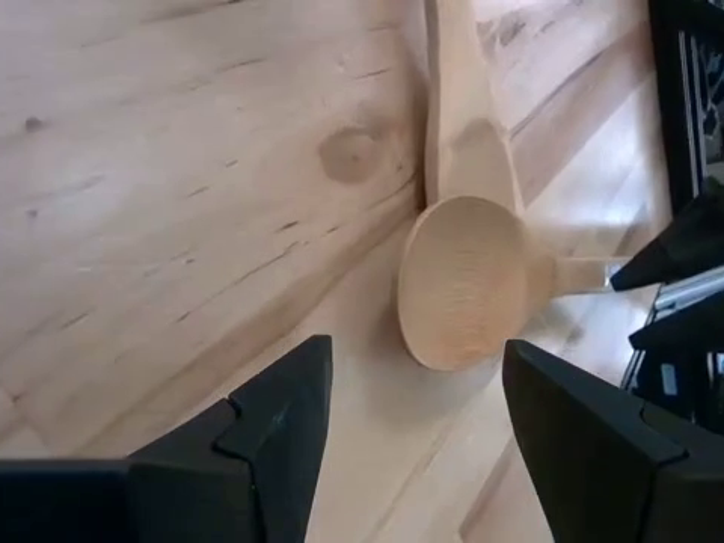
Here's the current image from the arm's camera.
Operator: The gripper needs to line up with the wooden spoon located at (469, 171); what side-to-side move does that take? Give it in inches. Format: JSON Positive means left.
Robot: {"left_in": -1.0}
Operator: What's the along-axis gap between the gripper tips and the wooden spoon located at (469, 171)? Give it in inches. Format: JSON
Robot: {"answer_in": 3.5}
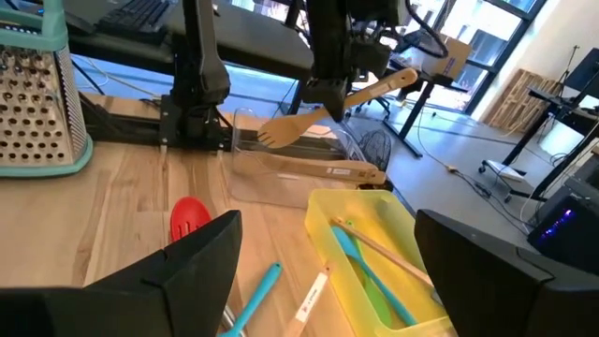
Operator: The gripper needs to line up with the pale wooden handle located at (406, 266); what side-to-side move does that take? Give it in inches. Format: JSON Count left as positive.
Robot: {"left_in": -5.7}
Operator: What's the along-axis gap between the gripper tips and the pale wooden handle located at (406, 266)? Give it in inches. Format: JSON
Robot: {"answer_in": 11.4}
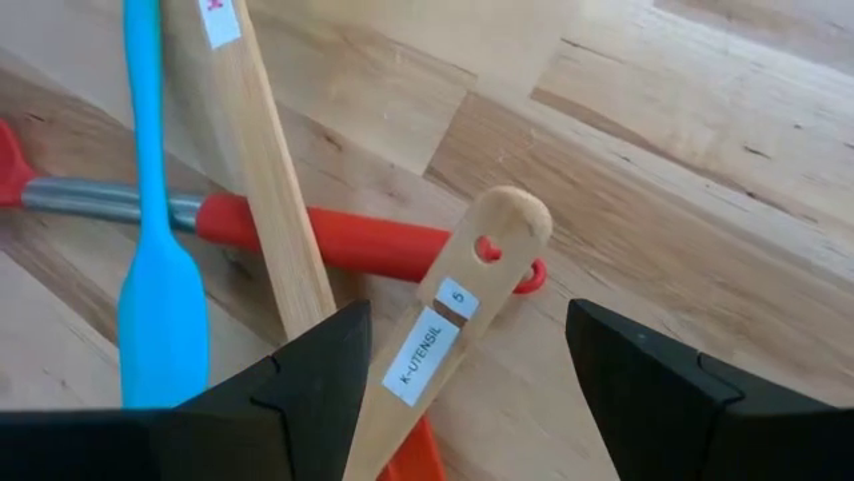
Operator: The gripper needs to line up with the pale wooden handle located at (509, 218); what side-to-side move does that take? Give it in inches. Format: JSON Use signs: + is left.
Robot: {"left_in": -0.4}
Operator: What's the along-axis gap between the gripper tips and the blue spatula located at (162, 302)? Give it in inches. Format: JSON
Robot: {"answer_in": 1.5}
